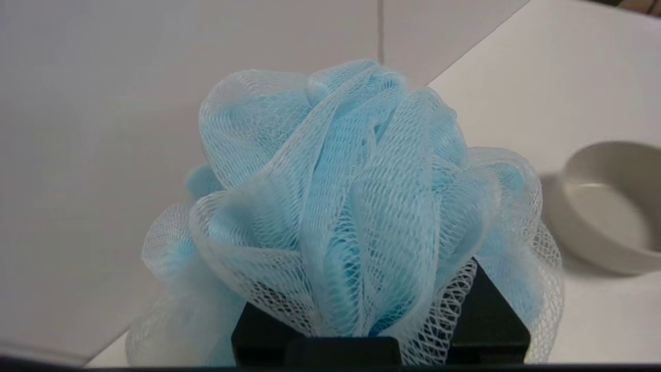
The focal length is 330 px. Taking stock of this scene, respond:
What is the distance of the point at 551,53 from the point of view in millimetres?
465

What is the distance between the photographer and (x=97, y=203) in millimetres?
238

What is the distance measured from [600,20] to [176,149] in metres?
0.617

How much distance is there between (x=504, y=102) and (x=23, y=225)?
49.5 centimetres

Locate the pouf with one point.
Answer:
[340,206]

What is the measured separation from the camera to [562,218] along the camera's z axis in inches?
11.75

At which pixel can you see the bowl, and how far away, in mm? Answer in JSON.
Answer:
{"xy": [610, 206], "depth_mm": 320}

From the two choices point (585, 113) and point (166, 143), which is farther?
point (585, 113)

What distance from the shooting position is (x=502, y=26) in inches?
20.33

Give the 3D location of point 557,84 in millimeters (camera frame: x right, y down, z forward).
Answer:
(301, -129, 431)

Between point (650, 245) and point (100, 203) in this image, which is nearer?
point (100, 203)

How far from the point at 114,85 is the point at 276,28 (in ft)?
0.415

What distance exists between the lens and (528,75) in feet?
1.472

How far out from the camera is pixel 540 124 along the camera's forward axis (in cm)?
39.8

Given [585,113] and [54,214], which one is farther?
[585,113]

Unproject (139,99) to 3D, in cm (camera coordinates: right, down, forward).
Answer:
(-12.5, -5.6, 22.0)

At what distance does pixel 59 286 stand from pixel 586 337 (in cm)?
41.8

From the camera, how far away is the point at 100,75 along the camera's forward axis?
0.662 feet

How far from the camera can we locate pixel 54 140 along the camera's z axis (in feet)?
0.655
